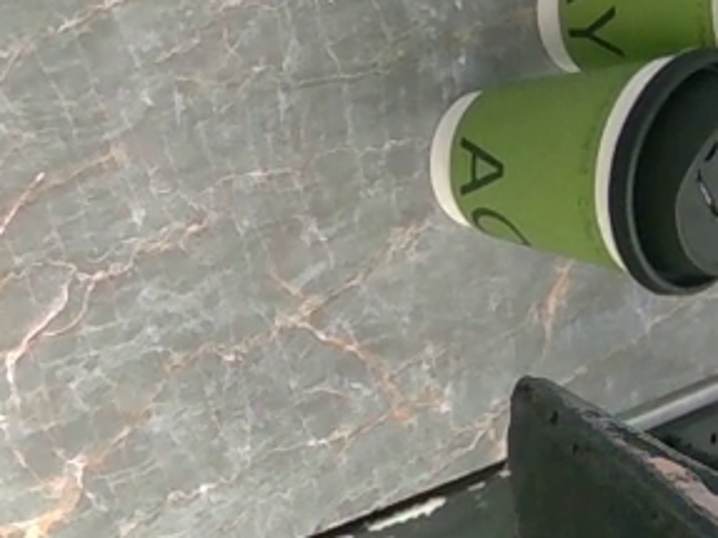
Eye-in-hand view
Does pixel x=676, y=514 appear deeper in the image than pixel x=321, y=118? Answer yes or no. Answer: no
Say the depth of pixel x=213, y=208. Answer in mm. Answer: 411 mm
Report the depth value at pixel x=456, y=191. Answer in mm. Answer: 473 mm
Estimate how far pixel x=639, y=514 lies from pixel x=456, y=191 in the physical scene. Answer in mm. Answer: 369 mm
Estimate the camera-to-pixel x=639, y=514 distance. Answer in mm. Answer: 108 mm
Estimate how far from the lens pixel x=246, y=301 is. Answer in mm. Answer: 427 mm
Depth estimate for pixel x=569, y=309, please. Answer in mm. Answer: 559 mm
